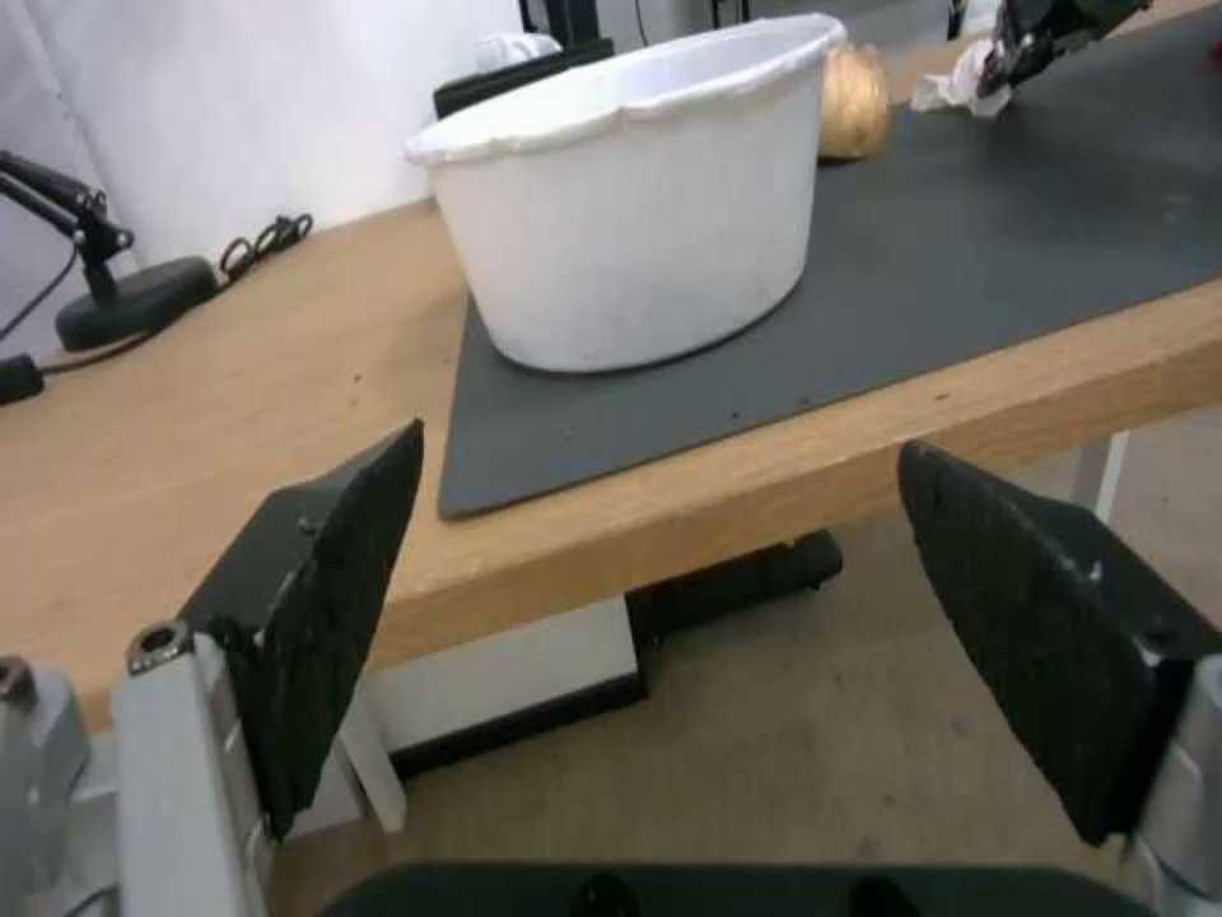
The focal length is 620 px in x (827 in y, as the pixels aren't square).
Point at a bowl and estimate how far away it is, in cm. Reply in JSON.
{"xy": [637, 229], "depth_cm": 25.8}
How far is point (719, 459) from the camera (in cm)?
23.6
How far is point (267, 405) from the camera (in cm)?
38.2
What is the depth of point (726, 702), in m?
1.138
